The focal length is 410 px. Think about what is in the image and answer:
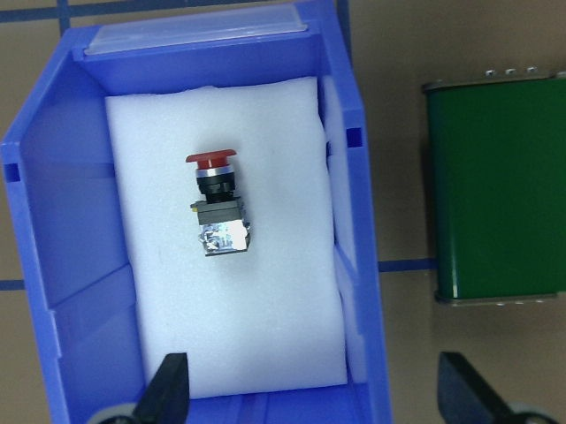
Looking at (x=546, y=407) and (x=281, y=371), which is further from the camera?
(x=546, y=407)

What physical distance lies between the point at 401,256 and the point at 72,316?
0.262m

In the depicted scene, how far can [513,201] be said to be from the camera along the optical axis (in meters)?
0.290

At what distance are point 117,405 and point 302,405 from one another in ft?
0.462

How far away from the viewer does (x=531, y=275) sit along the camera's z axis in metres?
0.294

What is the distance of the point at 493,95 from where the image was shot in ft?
0.924

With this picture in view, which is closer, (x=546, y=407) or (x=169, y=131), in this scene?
(x=169, y=131)

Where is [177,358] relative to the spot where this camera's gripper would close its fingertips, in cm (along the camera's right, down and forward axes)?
(-4.9, -0.9, -2.2)

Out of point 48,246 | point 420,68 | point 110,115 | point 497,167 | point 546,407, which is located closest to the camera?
point 48,246

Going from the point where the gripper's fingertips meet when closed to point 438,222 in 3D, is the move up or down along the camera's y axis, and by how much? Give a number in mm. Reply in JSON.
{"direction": "up", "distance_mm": 51}

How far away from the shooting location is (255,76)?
1.039 feet

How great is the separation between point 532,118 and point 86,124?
12.42 inches

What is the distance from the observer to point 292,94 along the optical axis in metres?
0.320

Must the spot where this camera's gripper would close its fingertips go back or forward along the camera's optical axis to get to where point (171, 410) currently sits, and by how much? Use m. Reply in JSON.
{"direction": "back", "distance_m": 0.037}

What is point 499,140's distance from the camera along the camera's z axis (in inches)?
11.23

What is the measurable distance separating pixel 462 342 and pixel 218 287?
0.227 meters

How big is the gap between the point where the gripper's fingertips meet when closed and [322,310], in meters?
0.179

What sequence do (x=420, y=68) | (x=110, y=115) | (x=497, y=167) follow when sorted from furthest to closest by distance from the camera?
(x=420, y=68)
(x=110, y=115)
(x=497, y=167)

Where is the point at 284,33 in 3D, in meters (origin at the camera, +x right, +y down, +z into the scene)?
(-0.001, -0.124, 0.281)

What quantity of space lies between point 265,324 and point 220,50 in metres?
0.215

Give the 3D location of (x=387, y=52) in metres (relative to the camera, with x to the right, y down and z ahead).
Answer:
(0.086, -0.136, 0.346)

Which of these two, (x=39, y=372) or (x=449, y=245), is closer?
(x=449, y=245)

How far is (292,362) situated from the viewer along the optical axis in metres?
0.343

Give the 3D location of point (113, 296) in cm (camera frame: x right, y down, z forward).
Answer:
(-12.9, 6.2, 30.8)

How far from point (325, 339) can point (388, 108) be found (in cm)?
20.3

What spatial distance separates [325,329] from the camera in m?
0.338

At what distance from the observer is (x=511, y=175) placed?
0.288 metres
